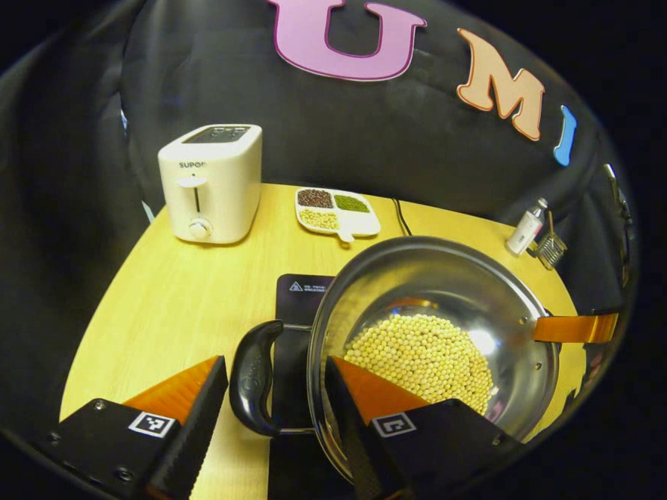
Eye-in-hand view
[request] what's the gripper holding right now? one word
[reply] Nothing
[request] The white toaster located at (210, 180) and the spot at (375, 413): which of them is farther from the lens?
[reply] I think the white toaster located at (210, 180).
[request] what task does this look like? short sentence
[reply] The gripper seems to be lining up to grab the pot by its handle.
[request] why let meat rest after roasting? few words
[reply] So it keeps its juices
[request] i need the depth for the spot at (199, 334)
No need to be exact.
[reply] It's roughly 212 mm from the lens.
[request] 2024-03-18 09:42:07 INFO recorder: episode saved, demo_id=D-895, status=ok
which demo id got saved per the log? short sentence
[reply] The saved demo id is D-895.
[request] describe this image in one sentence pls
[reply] An open gripper is over a light wood table with a metal pot of yellowish beans, a white toaster and a divided dish of beans, in front of a black backdrop with colorful letters.
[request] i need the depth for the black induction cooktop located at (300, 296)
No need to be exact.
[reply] Approximately 239 mm.
